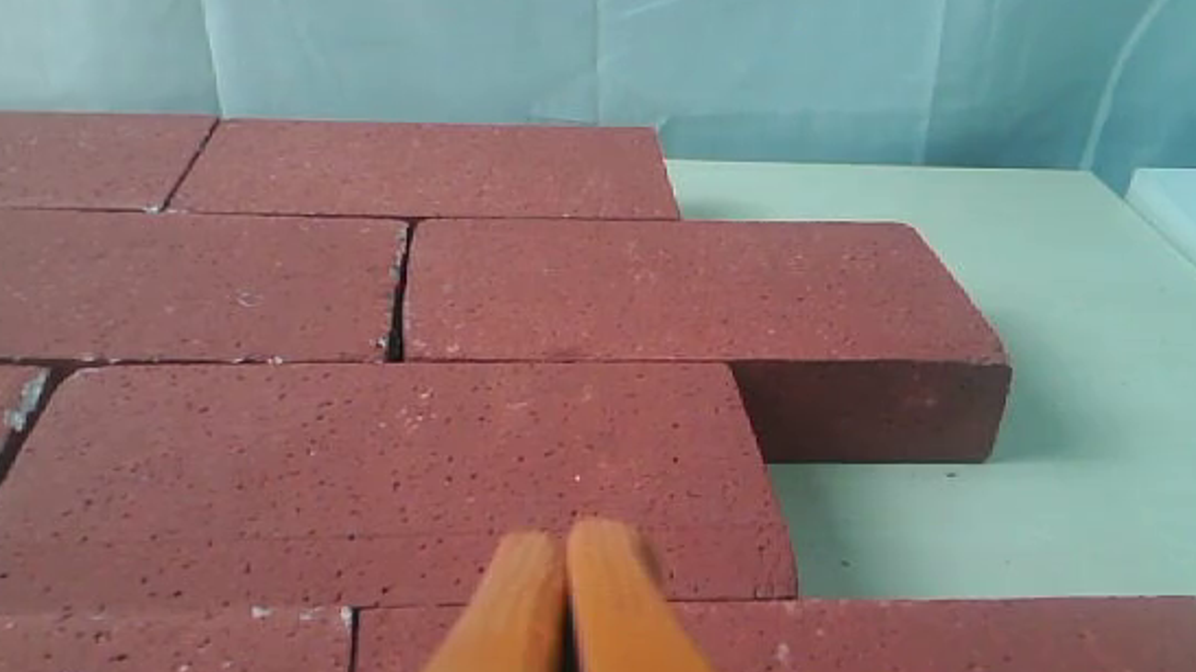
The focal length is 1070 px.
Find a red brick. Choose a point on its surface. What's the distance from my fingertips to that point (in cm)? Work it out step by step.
Where the fingertips would meet: at (571, 607), depth ≈ 12.0 cm
Red brick: at (261, 165), depth ≈ 53.2 cm
Forward = object depth − fingertip depth = 53.2 − 12.0 = 41.2 cm
Right of the fingertips ≈ -15.5 cm
Down from the fingertips ≈ -10.9 cm
Total distance = √(forward² + right² + down²) = √(41.2² + (-15.5)² + (-10.9)²) = 45.3 cm
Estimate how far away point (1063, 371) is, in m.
0.504
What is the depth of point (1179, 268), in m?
0.597
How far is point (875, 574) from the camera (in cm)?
38.5
